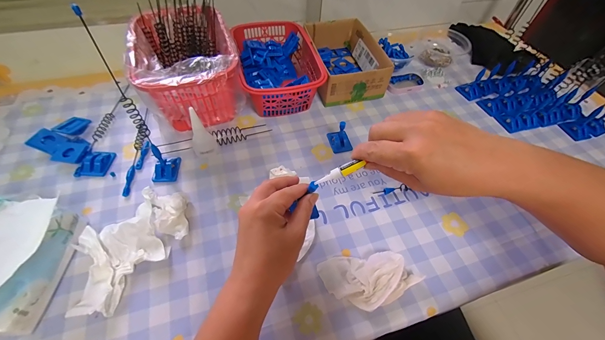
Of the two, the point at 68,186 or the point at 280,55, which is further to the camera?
the point at 280,55

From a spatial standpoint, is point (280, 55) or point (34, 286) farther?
point (280, 55)

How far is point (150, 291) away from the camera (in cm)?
31.1

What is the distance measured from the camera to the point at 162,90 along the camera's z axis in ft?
1.18

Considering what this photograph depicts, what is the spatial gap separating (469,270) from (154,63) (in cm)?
55.8

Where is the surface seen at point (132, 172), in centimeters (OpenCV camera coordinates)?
(-25.6, 0.3, 39.5)

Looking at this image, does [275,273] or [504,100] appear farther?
[504,100]

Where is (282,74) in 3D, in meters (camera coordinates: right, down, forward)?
(-0.040, -0.196, 0.536)

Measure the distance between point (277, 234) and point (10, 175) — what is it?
428 mm

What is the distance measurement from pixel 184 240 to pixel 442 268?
0.34 meters

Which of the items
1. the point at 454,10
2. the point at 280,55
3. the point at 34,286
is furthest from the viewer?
the point at 454,10

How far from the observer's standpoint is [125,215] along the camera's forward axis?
0.36m

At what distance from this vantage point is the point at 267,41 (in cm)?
55.0

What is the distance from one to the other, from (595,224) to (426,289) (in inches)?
6.79

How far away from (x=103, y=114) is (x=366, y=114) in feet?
1.55

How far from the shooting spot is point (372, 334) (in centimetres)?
29.5

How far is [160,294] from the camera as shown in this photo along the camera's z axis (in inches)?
12.11

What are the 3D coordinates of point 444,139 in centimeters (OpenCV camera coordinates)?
(11.5, -2.5, 21.1)

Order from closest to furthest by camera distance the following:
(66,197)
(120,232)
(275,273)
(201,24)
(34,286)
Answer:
(275,273)
(34,286)
(120,232)
(66,197)
(201,24)

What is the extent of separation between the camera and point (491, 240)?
0.36m

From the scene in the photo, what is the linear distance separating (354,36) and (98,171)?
0.54m

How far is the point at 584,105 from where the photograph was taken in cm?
53.6

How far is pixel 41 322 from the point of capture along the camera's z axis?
0.931ft
